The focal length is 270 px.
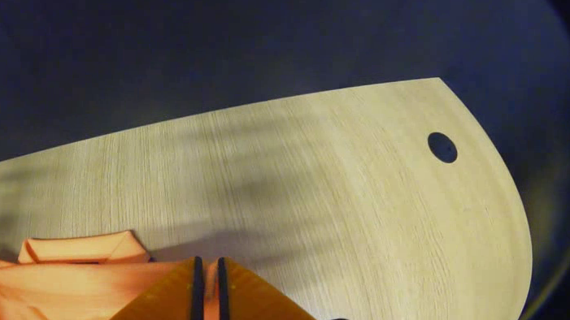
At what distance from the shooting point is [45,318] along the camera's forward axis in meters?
0.130

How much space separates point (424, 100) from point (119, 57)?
428 mm

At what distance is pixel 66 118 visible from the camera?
0.219 meters

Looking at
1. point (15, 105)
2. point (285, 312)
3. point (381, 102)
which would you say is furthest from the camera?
point (381, 102)

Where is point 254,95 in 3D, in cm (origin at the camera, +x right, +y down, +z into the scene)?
(-3.5, -9.3, 32.0)

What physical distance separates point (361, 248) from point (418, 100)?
281 millimetres

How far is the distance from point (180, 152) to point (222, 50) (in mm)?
137

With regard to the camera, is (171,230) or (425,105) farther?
(425,105)

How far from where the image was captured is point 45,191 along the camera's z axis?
0.710ft

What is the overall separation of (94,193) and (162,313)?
223 millimetres

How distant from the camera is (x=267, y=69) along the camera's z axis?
0.283m

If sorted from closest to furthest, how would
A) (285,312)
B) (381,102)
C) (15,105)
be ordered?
(285,312) → (15,105) → (381,102)

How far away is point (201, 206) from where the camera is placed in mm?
243

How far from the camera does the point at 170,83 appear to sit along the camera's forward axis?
24.7 cm

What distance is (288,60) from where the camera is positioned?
28.2 cm

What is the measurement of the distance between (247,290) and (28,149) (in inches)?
14.21

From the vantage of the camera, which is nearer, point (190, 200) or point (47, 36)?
point (47, 36)

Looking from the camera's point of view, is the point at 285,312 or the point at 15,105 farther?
the point at 15,105

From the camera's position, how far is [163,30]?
0.183 metres

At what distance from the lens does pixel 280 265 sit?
0.219 metres

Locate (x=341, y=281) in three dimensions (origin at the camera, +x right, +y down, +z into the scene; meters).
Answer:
(0.060, 0.123, 0.214)

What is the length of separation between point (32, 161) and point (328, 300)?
0.419 metres

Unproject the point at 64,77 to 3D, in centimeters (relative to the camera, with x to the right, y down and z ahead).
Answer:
(-20.5, -9.3, 17.2)
